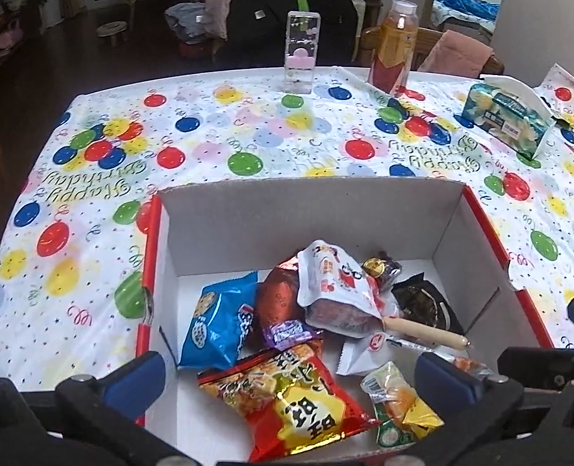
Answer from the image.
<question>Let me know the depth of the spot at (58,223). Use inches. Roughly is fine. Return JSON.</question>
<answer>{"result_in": 16}</answer>
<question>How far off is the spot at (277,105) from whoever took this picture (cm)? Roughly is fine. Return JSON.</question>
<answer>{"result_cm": 62}</answer>
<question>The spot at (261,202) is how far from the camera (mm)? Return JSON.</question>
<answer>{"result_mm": 326}</answer>
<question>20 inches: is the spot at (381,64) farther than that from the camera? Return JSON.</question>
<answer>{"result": true}</answer>
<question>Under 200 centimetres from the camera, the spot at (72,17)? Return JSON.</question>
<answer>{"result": false}</answer>
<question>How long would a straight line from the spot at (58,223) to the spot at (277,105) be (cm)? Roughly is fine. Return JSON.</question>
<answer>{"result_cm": 39}</answer>
